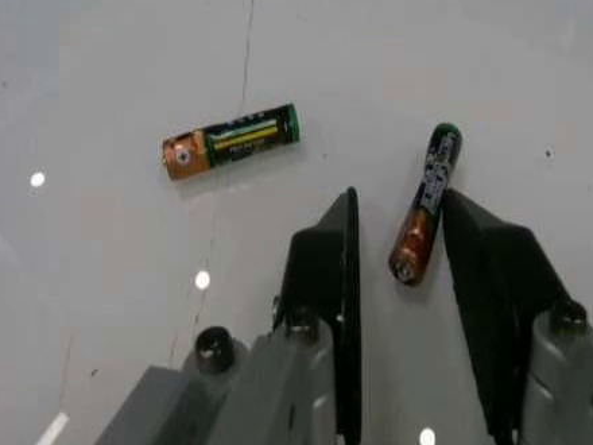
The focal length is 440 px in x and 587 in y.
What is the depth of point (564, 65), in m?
0.167
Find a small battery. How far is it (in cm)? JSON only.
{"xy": [194, 151], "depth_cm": 13.9}
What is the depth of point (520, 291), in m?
0.098
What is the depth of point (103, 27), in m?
0.178
